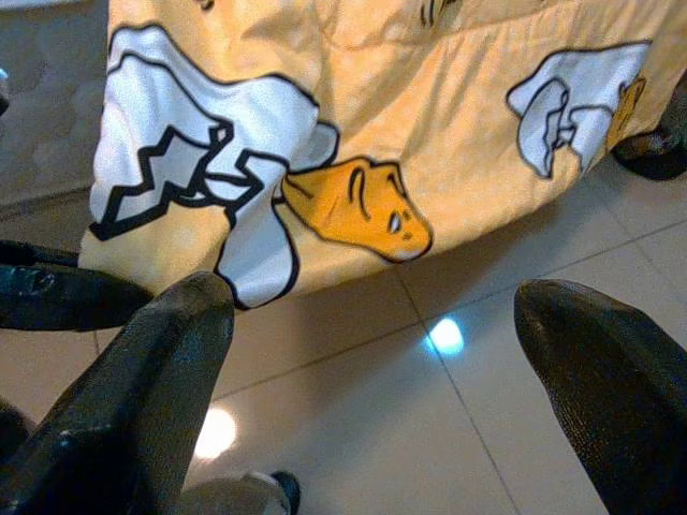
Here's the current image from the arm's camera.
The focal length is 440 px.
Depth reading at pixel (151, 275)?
8.2 inches.
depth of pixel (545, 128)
21.3 inches.
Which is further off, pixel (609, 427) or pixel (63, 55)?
Pixel (63, 55).
